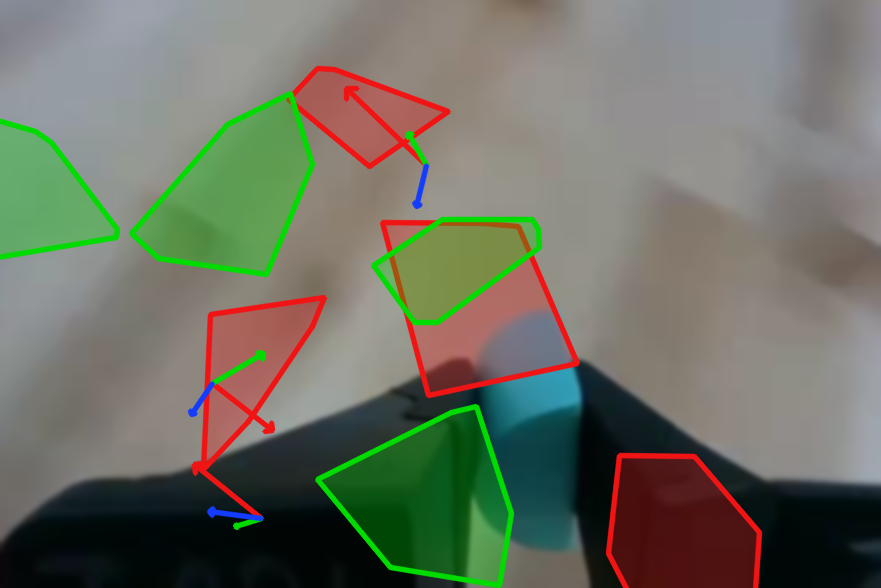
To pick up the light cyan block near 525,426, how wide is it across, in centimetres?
~1.6 centimetres

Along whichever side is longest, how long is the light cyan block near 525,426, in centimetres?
~4.6 centimetres

